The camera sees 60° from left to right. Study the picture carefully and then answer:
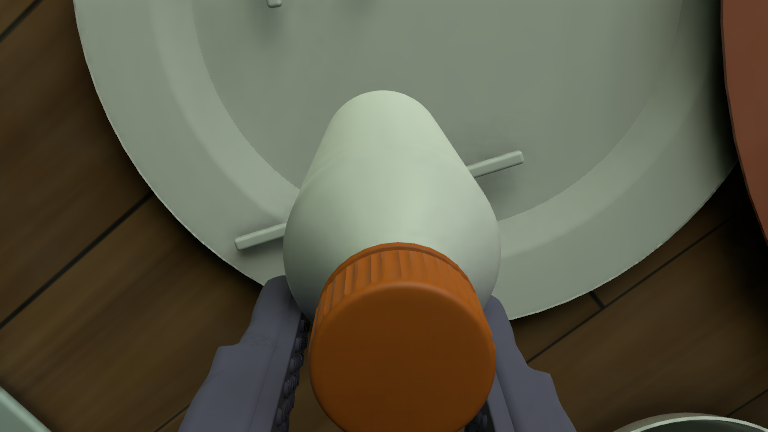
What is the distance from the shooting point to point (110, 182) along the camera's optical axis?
14.54 inches

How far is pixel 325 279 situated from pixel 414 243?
2.6 cm

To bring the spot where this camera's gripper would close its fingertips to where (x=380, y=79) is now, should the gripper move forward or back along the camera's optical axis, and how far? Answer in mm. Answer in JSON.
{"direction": "forward", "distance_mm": 182}

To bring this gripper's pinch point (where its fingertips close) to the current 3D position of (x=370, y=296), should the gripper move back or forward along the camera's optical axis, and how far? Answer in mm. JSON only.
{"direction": "back", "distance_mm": 73}

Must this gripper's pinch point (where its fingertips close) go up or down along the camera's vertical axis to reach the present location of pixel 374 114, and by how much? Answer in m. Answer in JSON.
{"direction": "up", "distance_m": 0.054}

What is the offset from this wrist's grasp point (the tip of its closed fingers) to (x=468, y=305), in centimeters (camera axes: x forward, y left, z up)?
(-7.2, -1.3, 1.2)

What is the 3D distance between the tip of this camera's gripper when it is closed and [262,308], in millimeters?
34

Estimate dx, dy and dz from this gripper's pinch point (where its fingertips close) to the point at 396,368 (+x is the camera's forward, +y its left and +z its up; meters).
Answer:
(-0.070, -0.002, 0.002)

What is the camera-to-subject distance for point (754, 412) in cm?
41.1

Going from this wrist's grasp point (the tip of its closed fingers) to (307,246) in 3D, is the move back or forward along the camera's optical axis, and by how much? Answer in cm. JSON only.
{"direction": "back", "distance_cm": 3.3}

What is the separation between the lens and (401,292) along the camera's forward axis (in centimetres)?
9.3

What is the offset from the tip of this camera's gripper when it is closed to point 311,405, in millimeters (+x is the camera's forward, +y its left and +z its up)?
(243, 44, -93)

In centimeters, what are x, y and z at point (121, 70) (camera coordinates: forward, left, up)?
(33.7, 13.4, 7.4)

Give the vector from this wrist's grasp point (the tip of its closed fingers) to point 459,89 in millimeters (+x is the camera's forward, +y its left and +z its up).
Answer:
(183, -41, 92)

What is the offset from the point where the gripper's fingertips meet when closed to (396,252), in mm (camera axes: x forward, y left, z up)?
(-62, -3, 19)

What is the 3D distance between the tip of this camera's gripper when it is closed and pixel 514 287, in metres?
0.218

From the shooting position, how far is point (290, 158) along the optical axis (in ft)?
1.182

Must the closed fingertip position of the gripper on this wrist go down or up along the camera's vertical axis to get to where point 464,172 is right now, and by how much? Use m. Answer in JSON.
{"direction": "up", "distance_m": 0.034}

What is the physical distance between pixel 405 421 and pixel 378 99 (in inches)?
5.79
